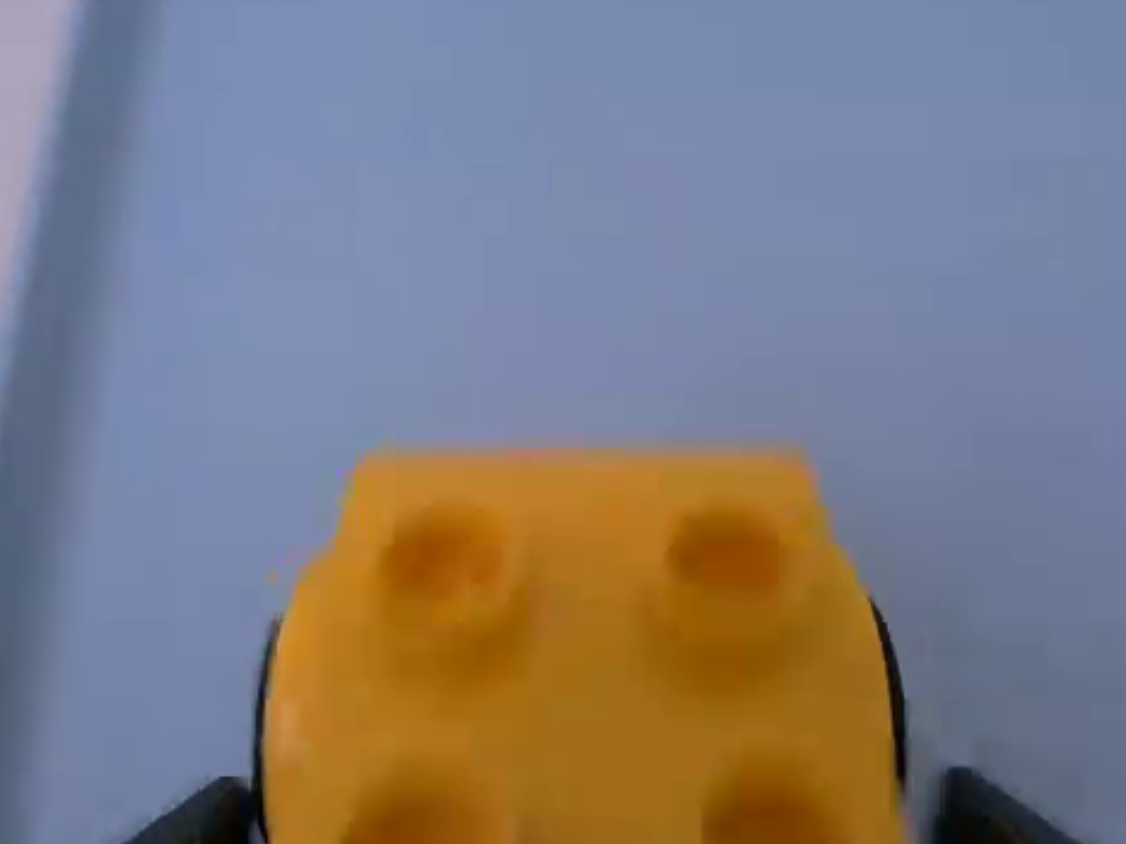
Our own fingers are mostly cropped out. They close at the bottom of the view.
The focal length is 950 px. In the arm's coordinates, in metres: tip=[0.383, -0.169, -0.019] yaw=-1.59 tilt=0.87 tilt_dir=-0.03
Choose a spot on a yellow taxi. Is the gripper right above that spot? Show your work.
Yellow taxi: at (582, 698)
Going straight down, the gripper lands at: (595, 825)
Gap right in the image ≈ -0.001 m
Gap up in the image ≈ 0.008 m
Image right, in the arm's axes = (cos(yaw), sin(yaw)) = (cos(-1.59), sin(-1.59)) = (-0.019, -1.000)
Image up, in the arm's axes = (-sin(yaw), cos(yaw)) = (1.000, -0.019)
Move = gap right × image right + gap up × image up = -0.001 × (-0.019, -1.000) + 0.008 × (1.000, -0.019) = (0.008, 0.001) m
Target = tip + move = (0.383, -0.169) + (0.008, 0.001) = (0.391, -0.168) m
Length of the move = √(0.008² + 0.001²) = 0.008 m
Lined up (within 0.02 m)? 0.008 < 0.02, so yes
